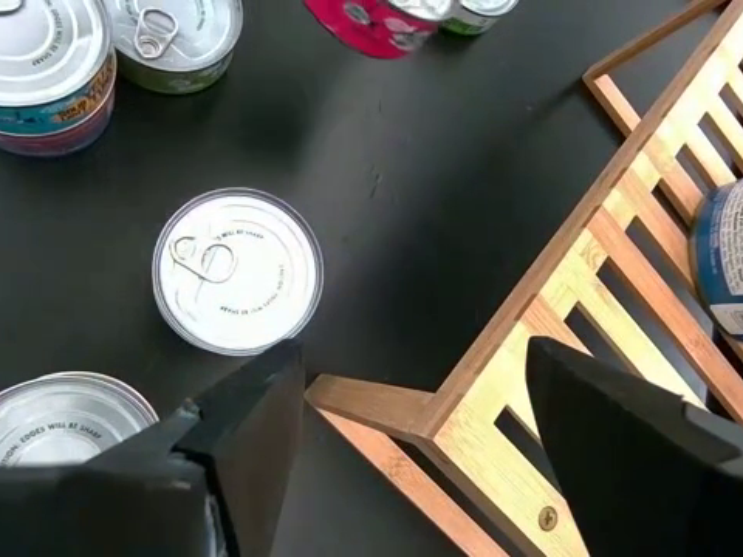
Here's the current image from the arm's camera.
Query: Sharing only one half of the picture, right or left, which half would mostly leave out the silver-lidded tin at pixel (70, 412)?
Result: Right
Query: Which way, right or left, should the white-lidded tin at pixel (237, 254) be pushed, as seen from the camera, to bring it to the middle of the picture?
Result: Right
